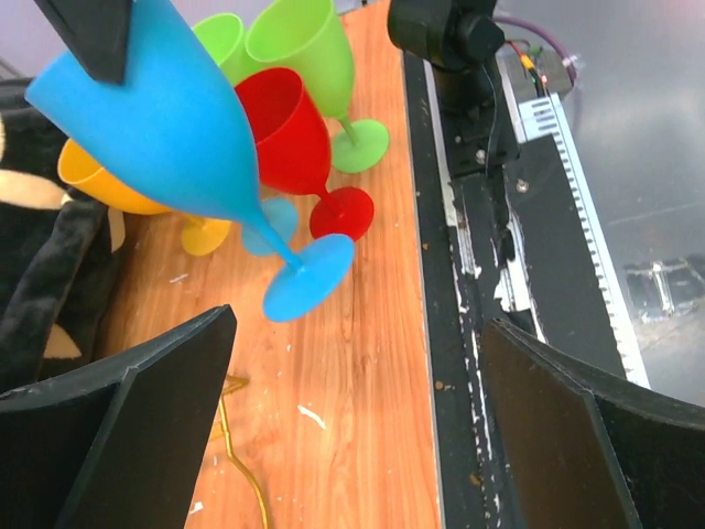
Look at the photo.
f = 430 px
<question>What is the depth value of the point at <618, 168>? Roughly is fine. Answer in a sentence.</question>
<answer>That's 0.38 meters.</answer>
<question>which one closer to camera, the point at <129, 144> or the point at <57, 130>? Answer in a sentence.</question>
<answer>The nearer one is the point at <129, 144>.</answer>
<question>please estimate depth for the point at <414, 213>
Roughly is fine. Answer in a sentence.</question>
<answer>It's 0.44 meters away.</answer>
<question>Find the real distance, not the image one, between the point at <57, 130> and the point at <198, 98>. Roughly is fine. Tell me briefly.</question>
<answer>Roughly 0.36 meters.</answer>
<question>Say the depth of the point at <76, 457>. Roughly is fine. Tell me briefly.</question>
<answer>Around 0.07 meters.</answer>
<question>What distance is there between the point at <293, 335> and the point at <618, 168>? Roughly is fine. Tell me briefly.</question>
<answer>About 0.34 meters apart.</answer>
